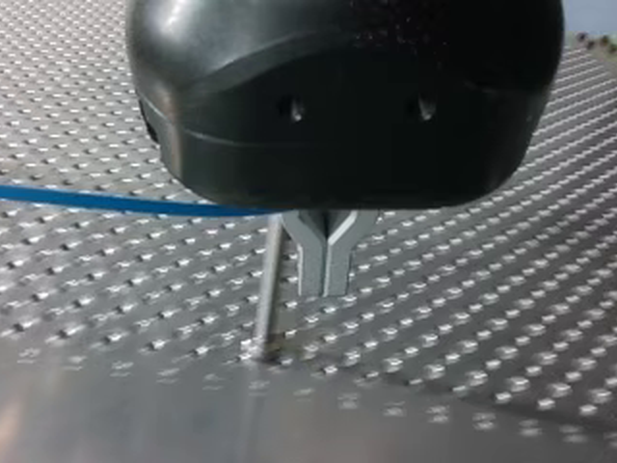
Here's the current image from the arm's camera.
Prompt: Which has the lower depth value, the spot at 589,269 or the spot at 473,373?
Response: spot at 473,373

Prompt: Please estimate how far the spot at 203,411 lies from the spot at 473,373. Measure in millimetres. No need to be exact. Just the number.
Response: 130

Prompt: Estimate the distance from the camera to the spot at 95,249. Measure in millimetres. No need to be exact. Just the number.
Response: 310

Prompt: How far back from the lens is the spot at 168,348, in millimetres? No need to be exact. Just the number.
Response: 264

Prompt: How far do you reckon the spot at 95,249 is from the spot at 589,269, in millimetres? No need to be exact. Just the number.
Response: 294

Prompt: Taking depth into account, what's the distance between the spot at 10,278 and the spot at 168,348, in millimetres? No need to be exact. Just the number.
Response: 90

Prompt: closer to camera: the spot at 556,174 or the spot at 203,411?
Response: spot at 203,411

